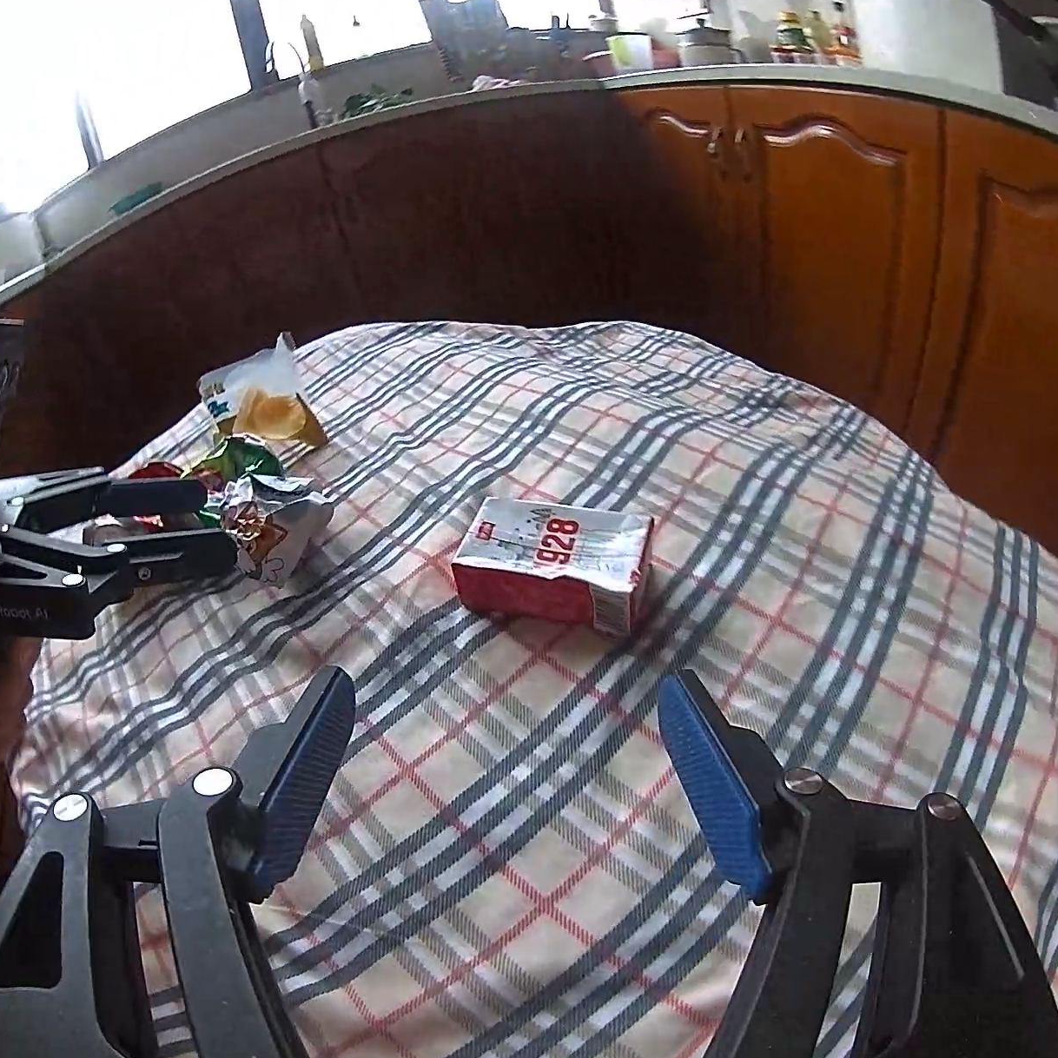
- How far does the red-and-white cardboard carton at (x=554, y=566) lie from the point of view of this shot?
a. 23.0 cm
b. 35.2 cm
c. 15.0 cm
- a
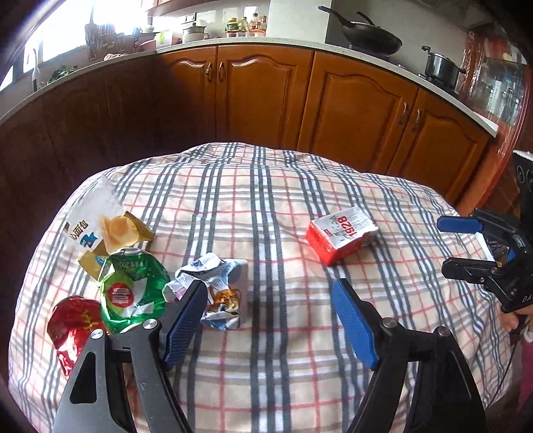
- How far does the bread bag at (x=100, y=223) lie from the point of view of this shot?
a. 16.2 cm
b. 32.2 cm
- a
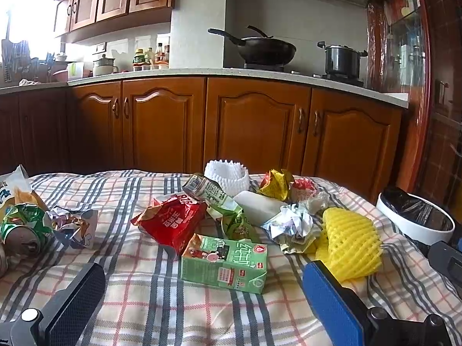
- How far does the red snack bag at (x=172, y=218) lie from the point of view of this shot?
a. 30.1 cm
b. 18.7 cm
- a
